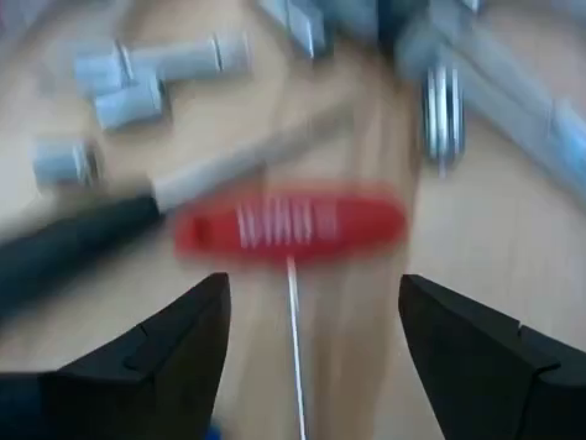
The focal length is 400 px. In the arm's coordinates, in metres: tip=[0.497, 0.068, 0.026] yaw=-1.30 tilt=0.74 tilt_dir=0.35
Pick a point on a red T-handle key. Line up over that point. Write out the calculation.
Red T-handle key: pixel (293, 228)
Where the gripper would land: (316, 308)
Offset right in the image ≈ -0.007 m
Offset up in the image ≈ 0.024 m
Image right, in the arm's axes = (cos(yaw), sin(yaw)) = (cos(-1.30), sin(-1.30)) = (0.267, -0.964)
Image up, in the arm's axes = (-sin(yaw), cos(yaw)) = (0.964, 0.267)
Move = offset right × image right + offset up × image up = -0.007 × (0.267, -0.964) + 0.024 × (0.964, 0.267) = (0.021, 0.013) m
Goal = tip + move = (0.497, 0.068) + (0.021, 0.013) = (0.518, 0.081) m
Length of the move = √(0.021² + 0.013²) = 0.025 m
Lined up before the move (within 0.02 m)? 0.025 ≥ 0.02, so no
